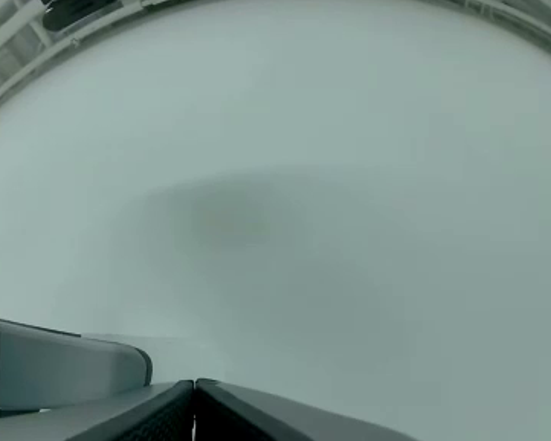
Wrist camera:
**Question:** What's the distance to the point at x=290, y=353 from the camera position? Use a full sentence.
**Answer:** The point at x=290, y=353 has a depth from the camera of 17.2 cm.

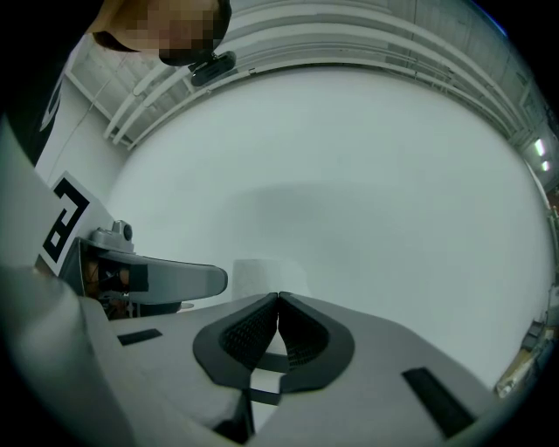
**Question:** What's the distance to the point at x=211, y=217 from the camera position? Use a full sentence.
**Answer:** The point at x=211, y=217 has a depth from the camera of 29.3 cm.

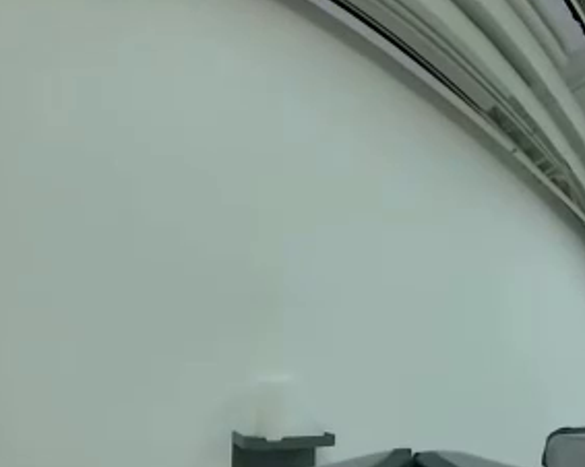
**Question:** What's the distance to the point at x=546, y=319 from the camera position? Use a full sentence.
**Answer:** The point at x=546, y=319 has a depth from the camera of 114.6 cm.

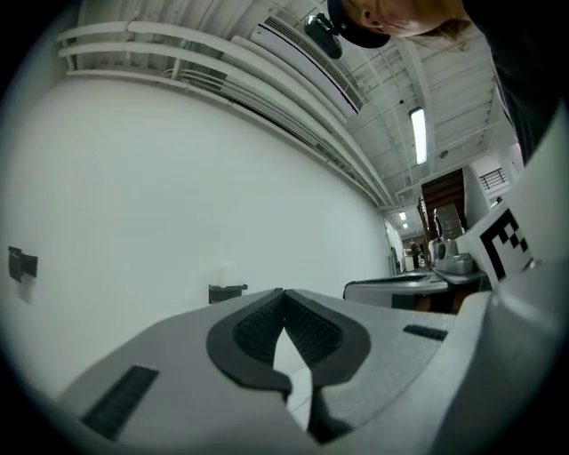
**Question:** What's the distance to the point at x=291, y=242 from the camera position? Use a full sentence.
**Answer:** The point at x=291, y=242 has a depth from the camera of 98.3 cm.

